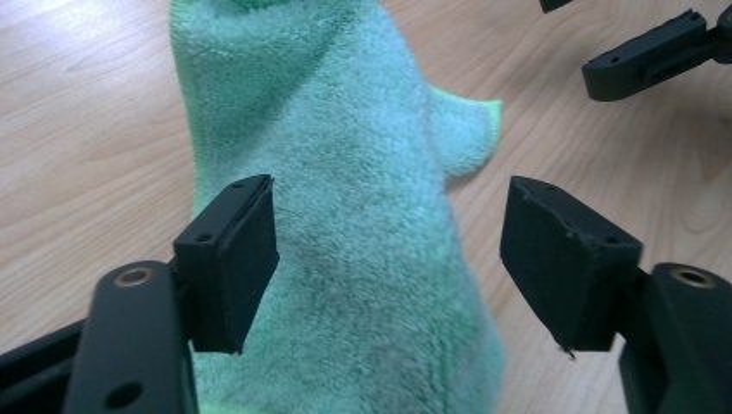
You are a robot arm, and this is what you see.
Give me the direct distance from the spot at pixel (323, 68) to the crumpled green cloth at pixel (363, 214). No need to be exact. Answer in a sentence. Answer: The distance separating the spot at pixel (323, 68) and the crumpled green cloth at pixel (363, 214) is roughly 64 mm.
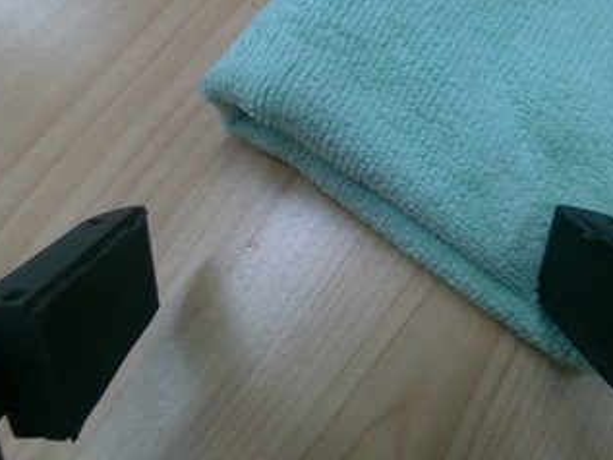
Give me the direct distance from the spot at pixel (306, 53) to the cloth at pixel (492, 115). No need to be exact. Answer in a sentence. Answer: The distance separating the spot at pixel (306, 53) and the cloth at pixel (492, 115) is roughly 46 mm.
